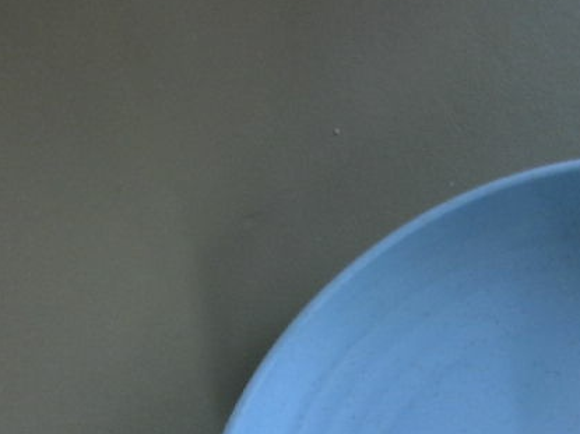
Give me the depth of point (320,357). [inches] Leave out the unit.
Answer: 6.6
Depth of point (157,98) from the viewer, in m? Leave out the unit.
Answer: 0.183
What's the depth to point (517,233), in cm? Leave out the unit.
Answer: 17.4
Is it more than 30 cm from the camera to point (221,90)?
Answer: nope
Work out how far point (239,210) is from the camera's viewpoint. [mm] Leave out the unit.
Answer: 185
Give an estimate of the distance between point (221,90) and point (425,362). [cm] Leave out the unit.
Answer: 9.6
